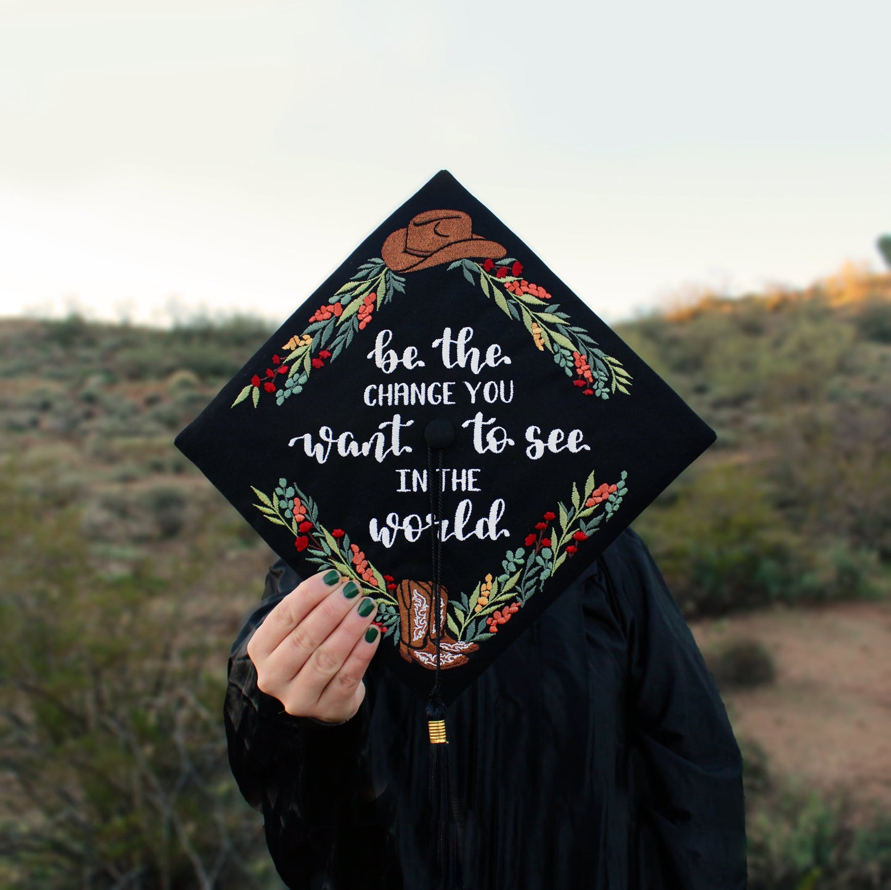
The estimated width of the embroidered cap topper at column 444, row 434 is 11 inches.
In camera coordinates, the embroidered cap topper at column 444, row 434 has a depth of 26 inches.
